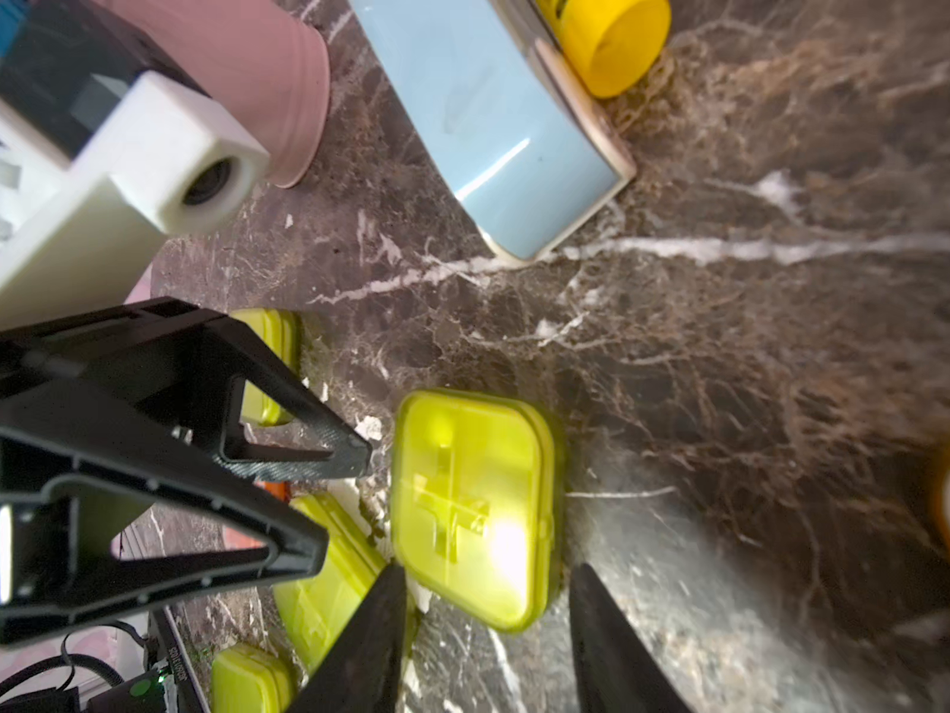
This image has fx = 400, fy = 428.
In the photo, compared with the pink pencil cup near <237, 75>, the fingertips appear lower.
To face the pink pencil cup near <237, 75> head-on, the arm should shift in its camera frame up.
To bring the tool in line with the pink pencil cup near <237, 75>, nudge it left.
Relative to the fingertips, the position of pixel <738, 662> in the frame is lower.
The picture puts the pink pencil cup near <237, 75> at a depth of 198 mm.
